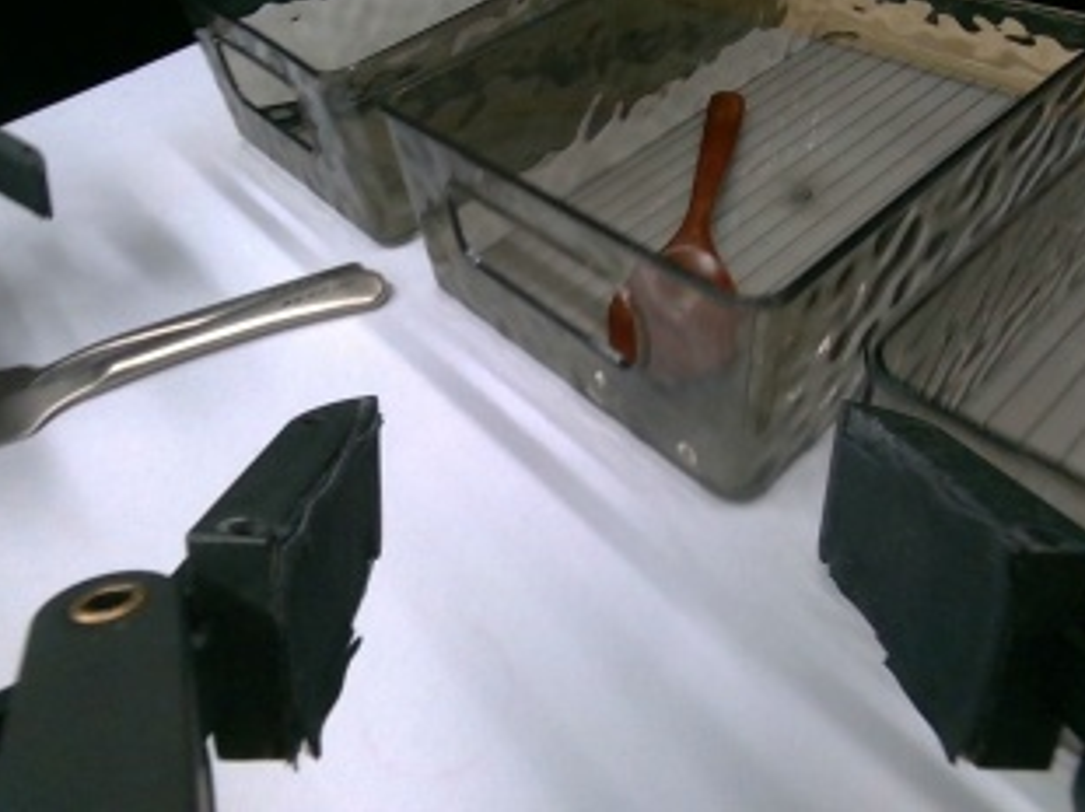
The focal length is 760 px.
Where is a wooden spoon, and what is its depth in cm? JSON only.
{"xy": [670, 330], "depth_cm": 18.4}
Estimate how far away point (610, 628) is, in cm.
19.3
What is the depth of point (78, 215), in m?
0.365
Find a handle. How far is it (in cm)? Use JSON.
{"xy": [344, 292], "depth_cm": 28.7}
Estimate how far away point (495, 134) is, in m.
0.296
